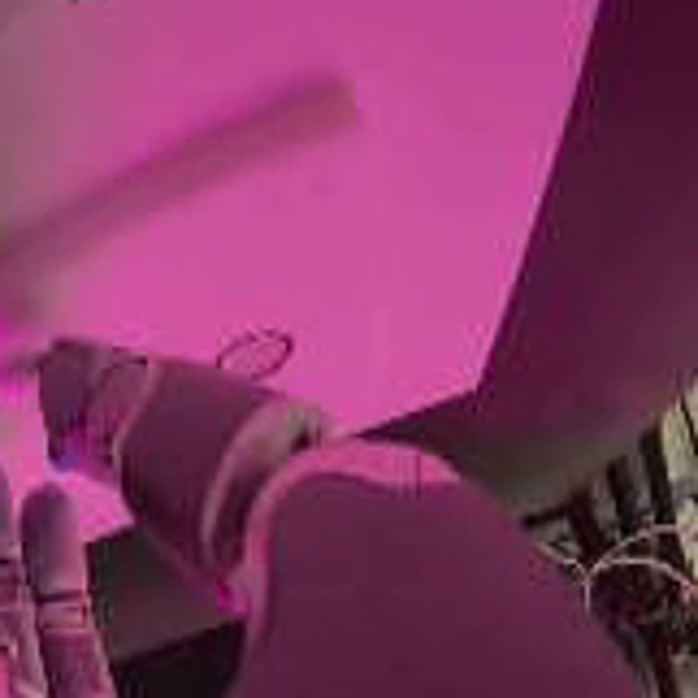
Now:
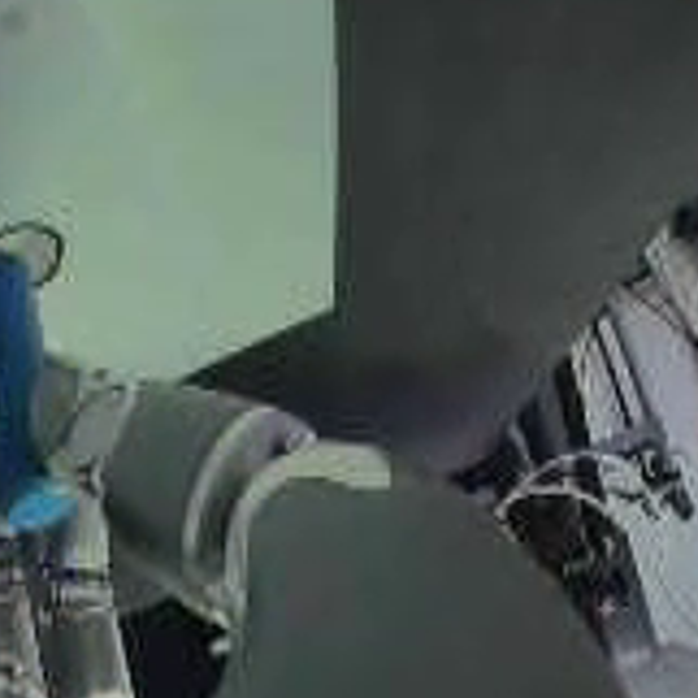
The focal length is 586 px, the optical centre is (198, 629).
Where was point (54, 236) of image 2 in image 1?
[286, 342]
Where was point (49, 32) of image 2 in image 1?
[332, 181]
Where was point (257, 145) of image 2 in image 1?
[458, 272]
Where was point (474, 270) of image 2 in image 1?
[597, 358]
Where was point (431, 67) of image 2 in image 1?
[603, 212]
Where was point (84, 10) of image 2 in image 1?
[363, 167]
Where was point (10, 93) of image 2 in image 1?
[287, 225]
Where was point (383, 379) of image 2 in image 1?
[500, 442]
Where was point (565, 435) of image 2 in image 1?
[650, 498]
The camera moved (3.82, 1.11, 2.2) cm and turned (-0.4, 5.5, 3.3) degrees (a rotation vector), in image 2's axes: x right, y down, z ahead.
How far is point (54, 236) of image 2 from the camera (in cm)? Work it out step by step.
Same point in image 1: (286, 342)
Lens distortion: too large to triangulate
Depth ≈ 12.2 cm
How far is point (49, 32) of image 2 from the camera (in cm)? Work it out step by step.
Same point in image 1: (332, 181)
Lens distortion: too large to triangulate
Depth ≈ 8.0 cm
